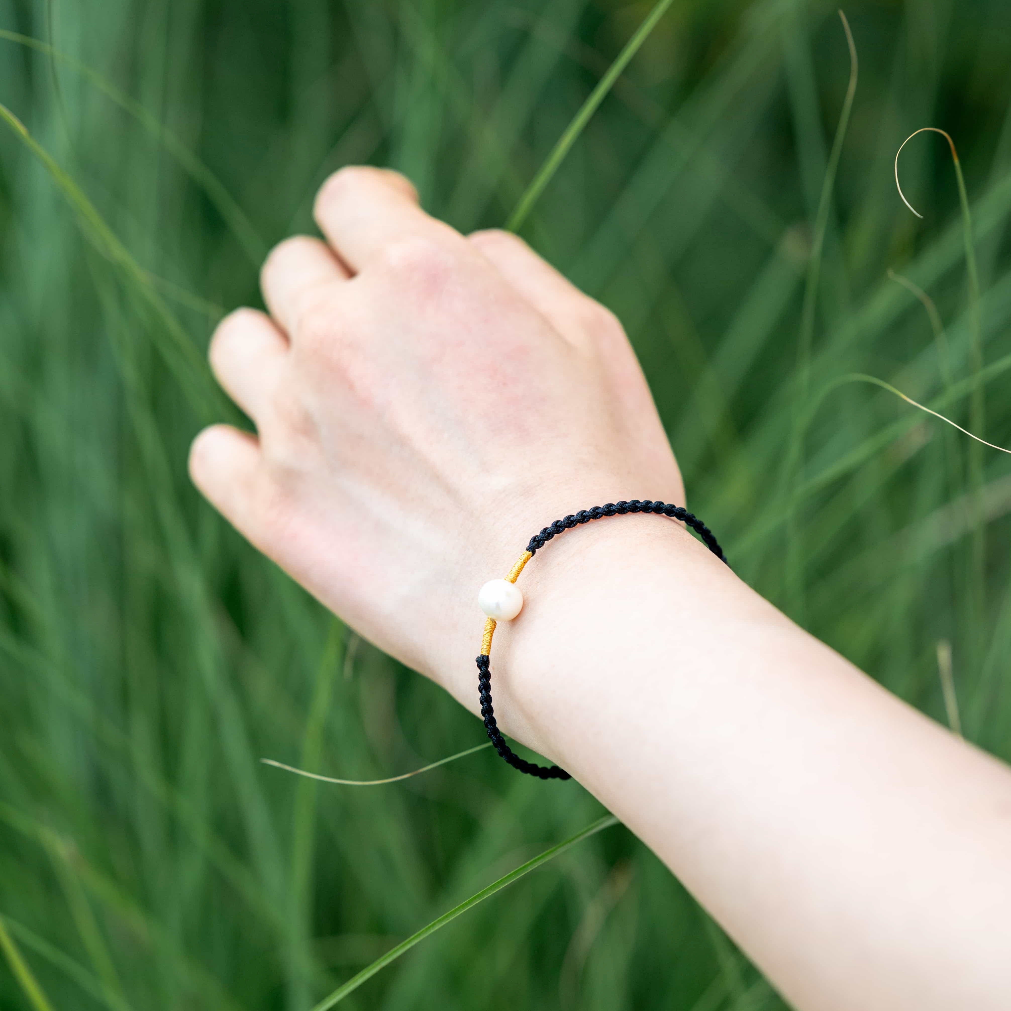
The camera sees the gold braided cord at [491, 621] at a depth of 242 millimeters.
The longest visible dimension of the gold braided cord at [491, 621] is 21 millimeters.
